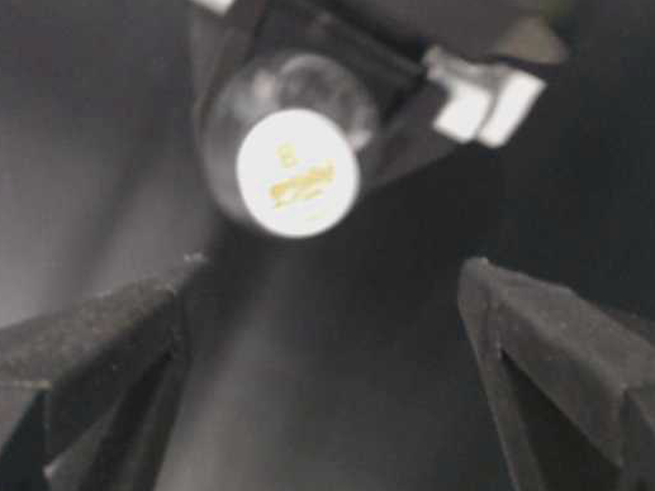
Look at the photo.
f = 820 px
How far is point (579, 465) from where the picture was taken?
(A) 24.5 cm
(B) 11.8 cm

B

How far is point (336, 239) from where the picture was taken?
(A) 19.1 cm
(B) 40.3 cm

B

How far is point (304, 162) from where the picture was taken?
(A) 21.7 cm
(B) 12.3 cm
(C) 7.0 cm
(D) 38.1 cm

A

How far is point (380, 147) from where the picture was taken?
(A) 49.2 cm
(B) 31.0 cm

B

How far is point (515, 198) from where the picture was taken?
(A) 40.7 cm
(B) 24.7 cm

A

